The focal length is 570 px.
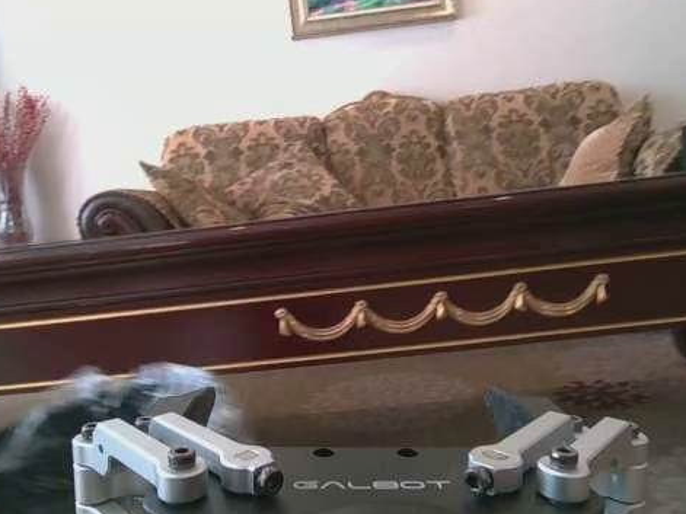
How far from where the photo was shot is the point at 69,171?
2.873m

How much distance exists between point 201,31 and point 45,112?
89.5 centimetres

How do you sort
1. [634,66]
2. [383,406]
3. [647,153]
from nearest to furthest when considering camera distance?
1. [383,406]
2. [647,153]
3. [634,66]

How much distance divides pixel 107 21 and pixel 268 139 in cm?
109.1

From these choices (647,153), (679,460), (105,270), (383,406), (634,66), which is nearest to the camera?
(105,270)

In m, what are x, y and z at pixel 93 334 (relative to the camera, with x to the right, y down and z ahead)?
(-0.357, 0.111, 0.802)

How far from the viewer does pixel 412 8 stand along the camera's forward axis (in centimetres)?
276.6

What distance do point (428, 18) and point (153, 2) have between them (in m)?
1.345

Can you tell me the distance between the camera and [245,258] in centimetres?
77.9

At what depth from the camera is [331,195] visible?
7.712 ft

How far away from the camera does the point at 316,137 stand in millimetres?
2552

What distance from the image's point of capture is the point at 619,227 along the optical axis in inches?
30.35

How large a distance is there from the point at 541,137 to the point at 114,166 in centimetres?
204.6

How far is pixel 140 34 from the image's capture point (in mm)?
2800

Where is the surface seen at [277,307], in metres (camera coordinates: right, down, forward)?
(-0.092, 0.072, 0.796)

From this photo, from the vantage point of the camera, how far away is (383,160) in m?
2.519

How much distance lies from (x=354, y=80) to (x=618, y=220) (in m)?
2.221

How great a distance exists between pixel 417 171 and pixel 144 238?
188.1 cm

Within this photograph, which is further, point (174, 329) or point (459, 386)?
point (459, 386)

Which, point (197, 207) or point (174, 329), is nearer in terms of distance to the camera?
point (174, 329)

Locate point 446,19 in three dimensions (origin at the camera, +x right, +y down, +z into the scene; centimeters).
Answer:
(49.5, -114.1, 277.6)

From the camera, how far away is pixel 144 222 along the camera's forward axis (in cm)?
196.4

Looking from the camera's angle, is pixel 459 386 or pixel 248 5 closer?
pixel 459 386
